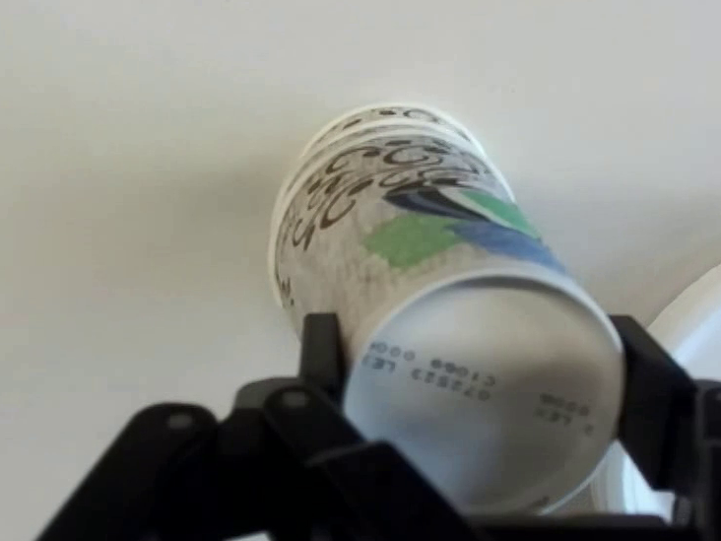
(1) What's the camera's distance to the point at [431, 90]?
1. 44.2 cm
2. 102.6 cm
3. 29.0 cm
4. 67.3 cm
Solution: 3.
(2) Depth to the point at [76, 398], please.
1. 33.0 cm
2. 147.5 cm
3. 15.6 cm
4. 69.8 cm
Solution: 1.
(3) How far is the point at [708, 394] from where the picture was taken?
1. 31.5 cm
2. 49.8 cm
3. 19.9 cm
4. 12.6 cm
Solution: 4.
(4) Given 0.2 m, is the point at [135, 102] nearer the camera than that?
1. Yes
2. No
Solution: 2.
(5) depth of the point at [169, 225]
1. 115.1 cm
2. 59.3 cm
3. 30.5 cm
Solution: 3.
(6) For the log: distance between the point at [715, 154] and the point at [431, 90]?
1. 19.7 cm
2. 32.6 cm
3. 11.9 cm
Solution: 3.
